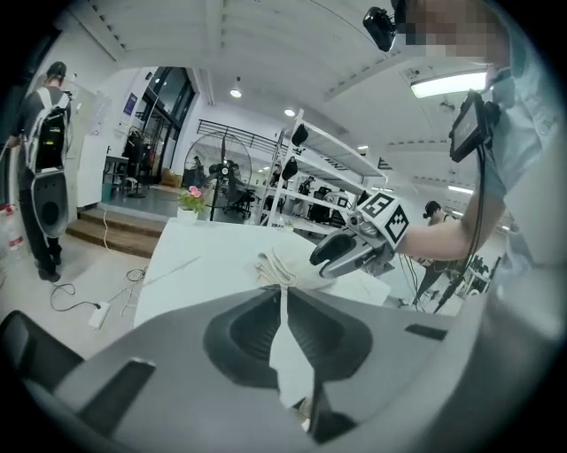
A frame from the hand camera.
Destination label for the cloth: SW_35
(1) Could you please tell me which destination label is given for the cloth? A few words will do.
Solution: The label is SW_35.
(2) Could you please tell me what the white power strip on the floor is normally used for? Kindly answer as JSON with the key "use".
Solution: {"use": "supplying electricity to several plugged-in devices"}
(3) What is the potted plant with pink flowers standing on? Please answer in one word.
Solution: Table
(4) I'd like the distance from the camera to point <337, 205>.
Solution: I'd estimate 6.0 feet.
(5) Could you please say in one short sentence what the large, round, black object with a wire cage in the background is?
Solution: It is a large electric fan.
